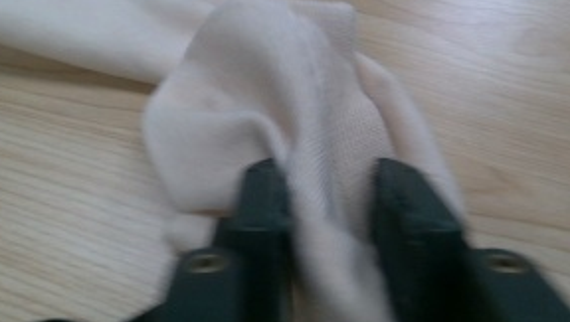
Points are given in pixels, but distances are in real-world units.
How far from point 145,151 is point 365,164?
0.196 feet

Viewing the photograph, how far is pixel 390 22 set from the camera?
15.0cm

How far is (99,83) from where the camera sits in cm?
13.6

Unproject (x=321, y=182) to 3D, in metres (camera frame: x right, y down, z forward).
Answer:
(0.008, 0.005, 0.090)

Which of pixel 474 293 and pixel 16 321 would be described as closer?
pixel 474 293

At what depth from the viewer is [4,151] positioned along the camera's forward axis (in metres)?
0.124

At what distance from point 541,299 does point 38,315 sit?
0.347ft

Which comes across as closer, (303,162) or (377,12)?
(303,162)

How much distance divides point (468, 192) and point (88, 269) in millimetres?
102

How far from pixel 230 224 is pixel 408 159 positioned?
47 mm

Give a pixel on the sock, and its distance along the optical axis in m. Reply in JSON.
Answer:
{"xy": [272, 85], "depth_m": 0.099}

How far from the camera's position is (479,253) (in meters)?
0.071

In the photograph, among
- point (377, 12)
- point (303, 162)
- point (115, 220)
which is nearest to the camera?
point (303, 162)

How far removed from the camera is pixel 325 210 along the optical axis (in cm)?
8.7

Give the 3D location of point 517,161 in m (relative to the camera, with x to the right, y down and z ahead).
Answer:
(0.067, 0.000, 0.123)

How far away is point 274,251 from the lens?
2.85 inches

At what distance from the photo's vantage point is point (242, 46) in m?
0.102

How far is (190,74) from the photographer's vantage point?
109mm
